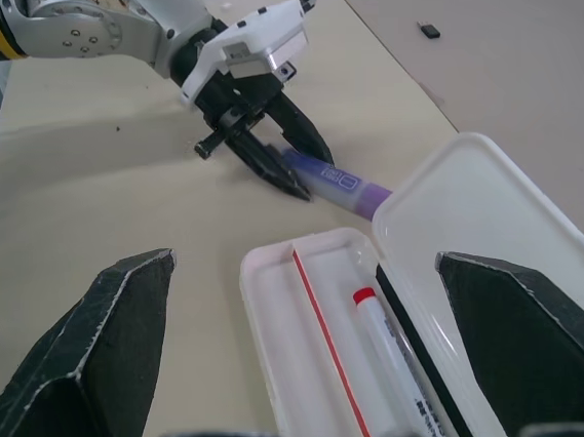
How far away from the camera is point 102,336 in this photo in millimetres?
62

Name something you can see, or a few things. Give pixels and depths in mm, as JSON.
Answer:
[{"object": "thin red pen", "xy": [388, 347], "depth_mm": 225}]

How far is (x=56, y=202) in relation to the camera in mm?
291

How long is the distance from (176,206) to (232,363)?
125 mm

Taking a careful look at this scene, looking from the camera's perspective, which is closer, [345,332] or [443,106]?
[345,332]

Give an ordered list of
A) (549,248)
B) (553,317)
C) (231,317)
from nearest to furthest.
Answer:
(553,317)
(549,248)
(231,317)

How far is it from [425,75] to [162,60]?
257 mm

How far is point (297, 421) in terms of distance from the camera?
20.6cm

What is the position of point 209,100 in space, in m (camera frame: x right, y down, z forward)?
(-0.057, -0.082, 0.280)

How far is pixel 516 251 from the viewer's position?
195 millimetres

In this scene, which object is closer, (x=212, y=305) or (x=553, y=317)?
(x=553, y=317)

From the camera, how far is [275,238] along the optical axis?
0.916ft

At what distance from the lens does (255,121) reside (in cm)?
29.7

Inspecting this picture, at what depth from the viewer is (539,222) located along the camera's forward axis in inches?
7.47

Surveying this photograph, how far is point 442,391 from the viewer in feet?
0.69

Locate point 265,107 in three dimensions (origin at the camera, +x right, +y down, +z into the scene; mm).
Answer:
(-19, -81, 295)
